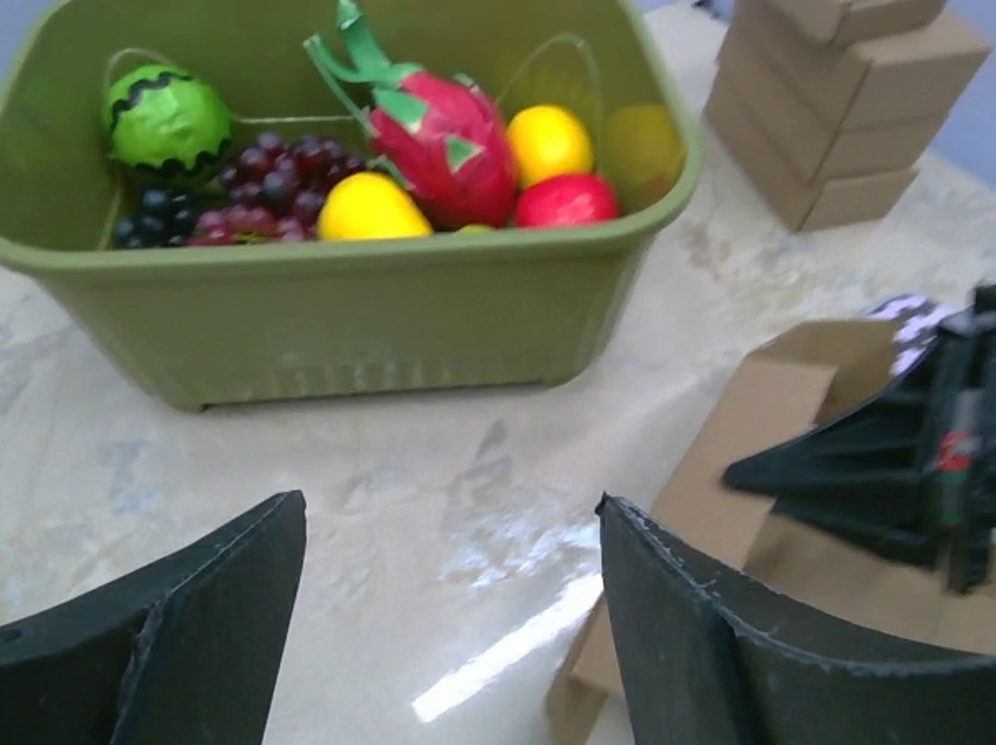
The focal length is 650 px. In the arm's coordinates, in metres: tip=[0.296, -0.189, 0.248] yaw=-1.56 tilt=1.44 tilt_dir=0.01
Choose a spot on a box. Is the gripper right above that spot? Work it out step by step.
Box: pixel (758, 447)
Going straight down, the gripper lands at: (474, 697)
Offset right in the image ≈ 0.140 m
Offset up in the image ≈ 0.092 m
Image right, in the arm's axes = (cos(yaw), sin(yaw)) = (cos(-1.56), sin(-1.56)) = (0.011, -1.000)
Image up, in the arm's axes = (-sin(yaw), cos(yaw)) = (1.000, 0.011)
Move = offset right * image right + offset up * image up = 0.140 * (0.011, -1.000) + 0.092 * (1.000, 0.011) = (0.094, -0.139) m
Goal = tip + move = (0.296, -0.189) + (0.094, -0.139) = (0.390, -0.328) m
Length of the move = sqrt(0.094^2 + (-0.139)^2) = 0.168 m
Lined up (within 0.02 m)? 0.168 >= 0.02, so no
